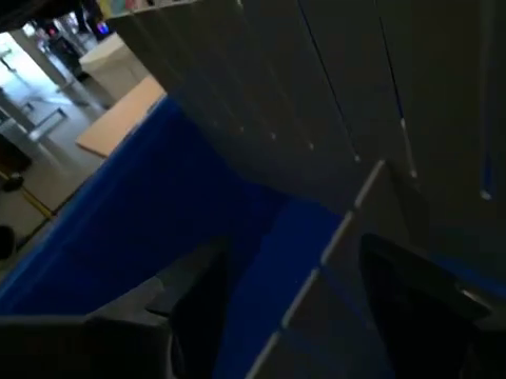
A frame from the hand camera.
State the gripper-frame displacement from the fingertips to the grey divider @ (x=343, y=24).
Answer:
You'd move 0.7 inches to the right, 2.7 inches up and 1.4 inches forward.
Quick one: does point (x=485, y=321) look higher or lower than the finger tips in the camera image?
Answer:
Point (x=485, y=321) is lower in the camera image.
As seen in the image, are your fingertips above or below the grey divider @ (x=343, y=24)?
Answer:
In the image, the fingertips are below the grey divider @ (x=343, y=24).
